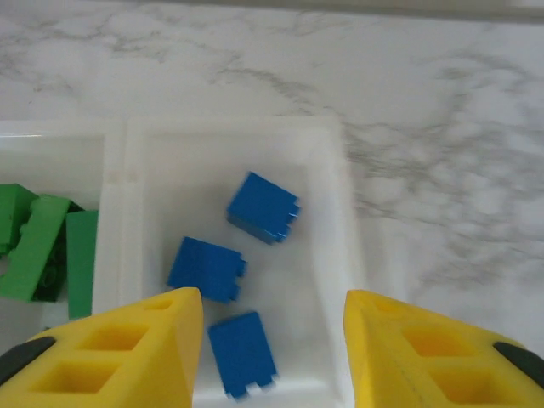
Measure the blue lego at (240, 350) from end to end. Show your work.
Actual size ~ 3.8 cm
Opposite edges: (231, 318), (251, 383)
Size in the image = sqrt((251 - 231)**2 + (383 - 318)**2) = 68 px
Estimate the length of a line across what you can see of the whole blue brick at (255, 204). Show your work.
Actual size ~ 4.1 cm
Opposite edges: (235, 193), (289, 224)
Size in the image = sqrt((289 - 235)**2 + (224 - 193)**2) = 62 px
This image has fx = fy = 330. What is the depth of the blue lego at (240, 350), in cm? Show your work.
Distance = focal length * actual size / size in the image = 330 * 3.8 / 68 = 18.4 cm
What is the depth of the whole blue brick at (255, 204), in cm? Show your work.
Distance = focal length * actual size / size in the image = 330 * 4.1 / 62 = 21.8 cm
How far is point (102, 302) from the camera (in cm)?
15.2
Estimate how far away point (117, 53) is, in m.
0.28
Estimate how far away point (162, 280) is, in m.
0.23
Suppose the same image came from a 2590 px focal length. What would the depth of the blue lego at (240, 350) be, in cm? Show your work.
Distance = focal length * actual size / size in the image = 2590 * 3.8 / 68 = 144.7 cm
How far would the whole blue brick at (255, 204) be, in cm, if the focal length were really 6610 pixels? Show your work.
Distance = focal length * actual size / size in the image = 6610 * 4.1 / 62 = 437.1 cm
